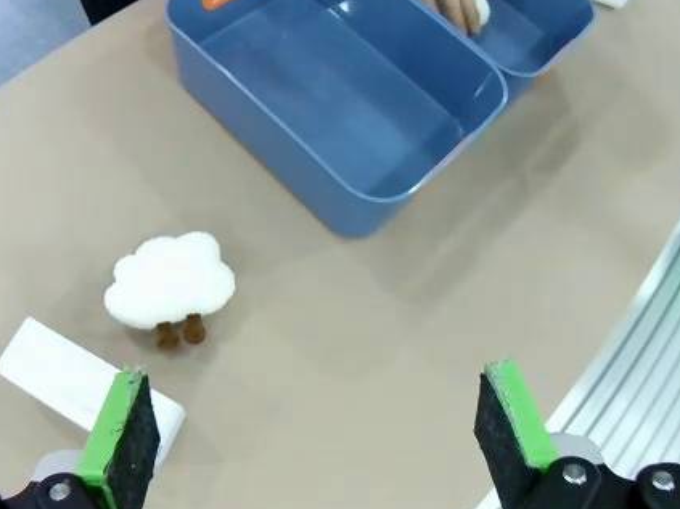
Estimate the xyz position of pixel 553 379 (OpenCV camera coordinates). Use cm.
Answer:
(19.9, 11.8, 51.2)

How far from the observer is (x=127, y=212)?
490mm

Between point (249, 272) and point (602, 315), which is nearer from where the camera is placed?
point (249, 272)

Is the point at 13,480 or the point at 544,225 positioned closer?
the point at 13,480

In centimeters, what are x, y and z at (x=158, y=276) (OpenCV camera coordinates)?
(-13.9, 1.8, 43.3)

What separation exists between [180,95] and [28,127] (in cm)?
15.5

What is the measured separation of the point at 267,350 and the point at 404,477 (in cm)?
15.5

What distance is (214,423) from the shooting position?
44.4cm

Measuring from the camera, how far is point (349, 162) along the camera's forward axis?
54.3 cm

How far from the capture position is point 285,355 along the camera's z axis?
47.5cm

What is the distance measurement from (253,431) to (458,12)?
45.4 cm

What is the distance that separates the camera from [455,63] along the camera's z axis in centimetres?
53.1

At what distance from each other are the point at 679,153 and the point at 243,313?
0.57 metres

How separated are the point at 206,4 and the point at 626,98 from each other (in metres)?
0.52

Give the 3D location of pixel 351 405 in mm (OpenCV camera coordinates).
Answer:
(10, 124, 470)

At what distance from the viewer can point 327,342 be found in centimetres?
48.5

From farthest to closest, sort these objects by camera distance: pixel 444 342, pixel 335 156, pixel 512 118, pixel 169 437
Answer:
pixel 512 118 > pixel 335 156 > pixel 444 342 > pixel 169 437

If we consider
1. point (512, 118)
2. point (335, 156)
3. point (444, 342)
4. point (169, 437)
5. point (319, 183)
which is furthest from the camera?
point (512, 118)

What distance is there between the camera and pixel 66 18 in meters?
1.60

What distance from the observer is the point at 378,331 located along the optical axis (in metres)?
0.50

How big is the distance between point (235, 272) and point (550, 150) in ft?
1.19

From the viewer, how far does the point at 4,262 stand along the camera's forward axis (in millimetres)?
452

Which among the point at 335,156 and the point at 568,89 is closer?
the point at 335,156
